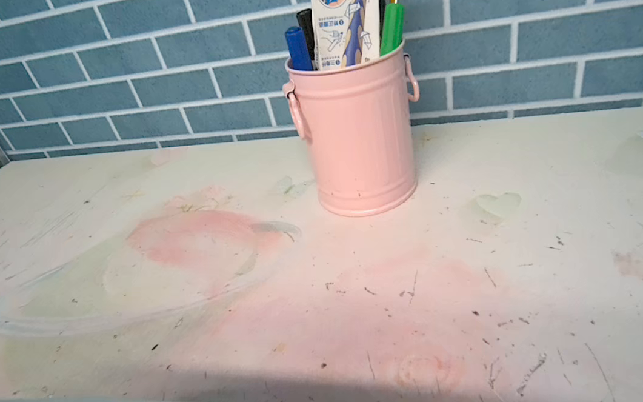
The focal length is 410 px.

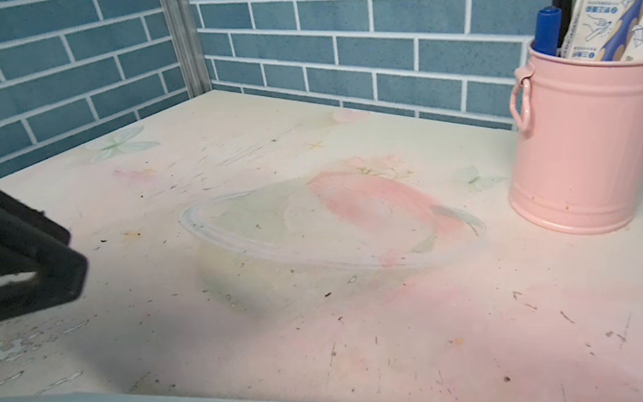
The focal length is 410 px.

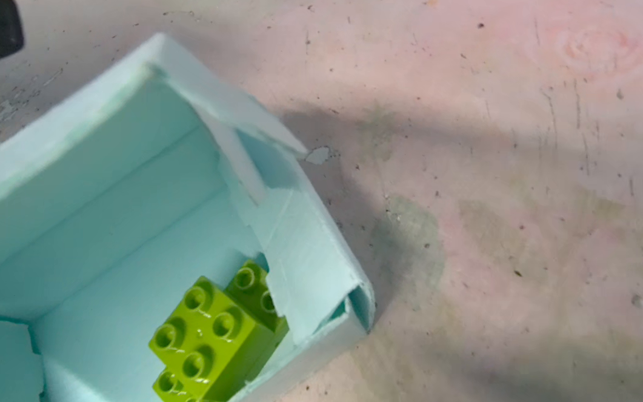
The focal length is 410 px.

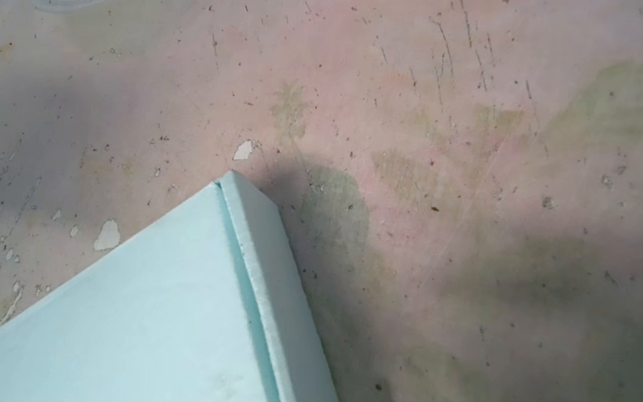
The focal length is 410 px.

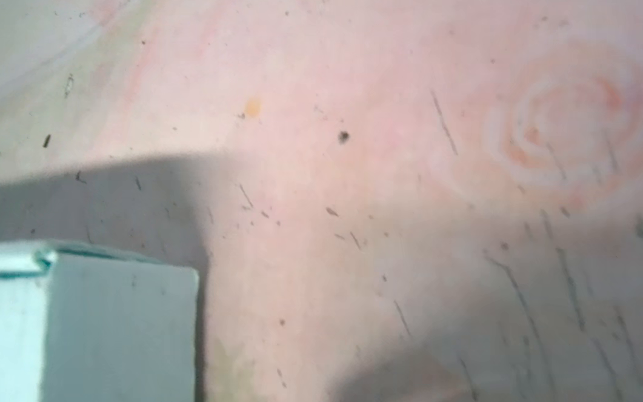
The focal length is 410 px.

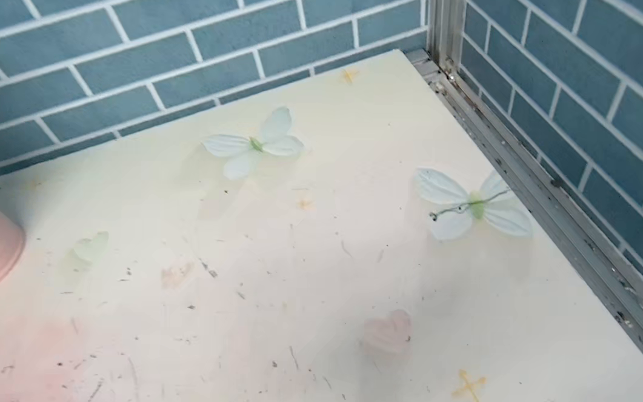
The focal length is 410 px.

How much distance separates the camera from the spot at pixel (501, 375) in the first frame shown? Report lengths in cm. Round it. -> Estimated at 21 centimetres.
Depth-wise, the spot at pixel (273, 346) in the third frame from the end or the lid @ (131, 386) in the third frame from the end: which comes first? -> The spot at pixel (273, 346) in the third frame from the end is the nearer one.
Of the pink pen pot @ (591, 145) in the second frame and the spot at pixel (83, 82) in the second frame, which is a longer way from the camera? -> That's the spot at pixel (83, 82) in the second frame.
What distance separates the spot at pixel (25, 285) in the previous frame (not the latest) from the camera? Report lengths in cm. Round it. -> 9 centimetres or so.
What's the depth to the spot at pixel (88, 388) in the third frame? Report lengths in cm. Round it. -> It's 19 centimetres away.
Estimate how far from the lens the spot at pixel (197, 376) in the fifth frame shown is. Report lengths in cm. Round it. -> Estimated at 12 centimetres.
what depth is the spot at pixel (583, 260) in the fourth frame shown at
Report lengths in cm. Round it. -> Approximately 14 centimetres.
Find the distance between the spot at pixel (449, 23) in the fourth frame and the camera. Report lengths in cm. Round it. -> I'd estimate 19 centimetres.
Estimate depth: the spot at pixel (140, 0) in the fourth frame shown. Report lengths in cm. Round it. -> It's about 31 centimetres away.
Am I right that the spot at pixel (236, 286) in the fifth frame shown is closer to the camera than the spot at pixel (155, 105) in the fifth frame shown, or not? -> Yes
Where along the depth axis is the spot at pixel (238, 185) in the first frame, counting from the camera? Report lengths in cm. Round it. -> Approximately 45 centimetres.
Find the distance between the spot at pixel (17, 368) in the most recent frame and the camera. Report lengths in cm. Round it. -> 34 centimetres from the camera.
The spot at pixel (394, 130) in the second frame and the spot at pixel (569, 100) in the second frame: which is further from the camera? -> It's the spot at pixel (394, 130) in the second frame.
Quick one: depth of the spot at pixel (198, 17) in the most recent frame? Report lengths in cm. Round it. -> 47 centimetres or so.
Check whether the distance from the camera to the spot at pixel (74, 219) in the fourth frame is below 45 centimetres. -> Yes
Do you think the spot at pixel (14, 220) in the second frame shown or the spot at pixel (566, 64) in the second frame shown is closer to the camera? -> It's the spot at pixel (14, 220) in the second frame shown.
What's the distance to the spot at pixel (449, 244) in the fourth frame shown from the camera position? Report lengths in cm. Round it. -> 16 centimetres or so.
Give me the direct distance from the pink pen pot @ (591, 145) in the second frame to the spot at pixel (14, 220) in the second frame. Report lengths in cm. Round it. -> My estimate is 31 centimetres.
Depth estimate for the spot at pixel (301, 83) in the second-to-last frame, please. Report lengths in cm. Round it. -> It's about 13 centimetres away.
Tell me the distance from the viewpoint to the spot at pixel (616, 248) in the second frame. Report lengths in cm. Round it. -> About 28 centimetres from the camera.
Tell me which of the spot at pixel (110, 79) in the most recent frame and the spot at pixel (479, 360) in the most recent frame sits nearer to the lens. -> The spot at pixel (479, 360) in the most recent frame sits closer.
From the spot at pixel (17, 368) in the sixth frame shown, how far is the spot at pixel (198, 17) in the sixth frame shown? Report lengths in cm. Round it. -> Roughly 36 centimetres.
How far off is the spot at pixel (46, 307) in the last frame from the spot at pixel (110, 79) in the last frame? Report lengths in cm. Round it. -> Around 24 centimetres, point to point.
